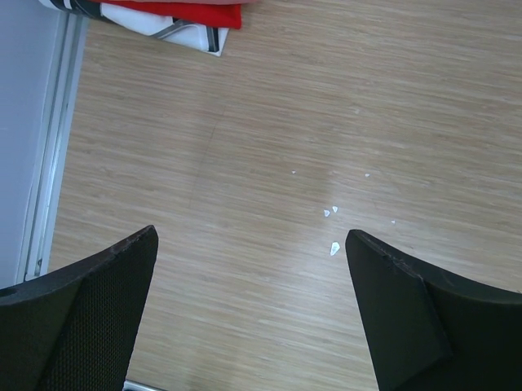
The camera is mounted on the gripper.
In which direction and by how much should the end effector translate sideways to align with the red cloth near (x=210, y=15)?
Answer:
Just about 0.048 m left.
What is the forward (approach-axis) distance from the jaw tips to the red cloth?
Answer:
Approx. 0.281 m.
